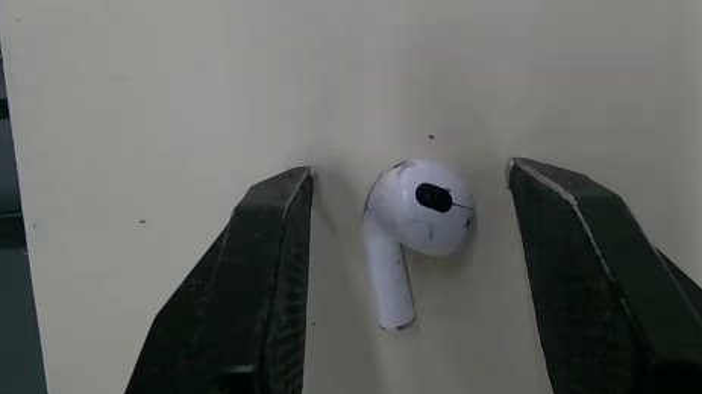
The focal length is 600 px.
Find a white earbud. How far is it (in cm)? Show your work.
Location: (419, 208)
Endpoints: (373, 284), (447, 167)
Span in the image = sqrt((447 - 373)^2 + (284 - 167)^2) = 138 px
Actual span ≈ 2.4 cm
Depth = focal length * actual span / span in the image = 600 * 2.4 / 138 = 10.4 cm
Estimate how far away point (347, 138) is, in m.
0.105
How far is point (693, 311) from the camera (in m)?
0.062
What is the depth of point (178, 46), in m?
0.105
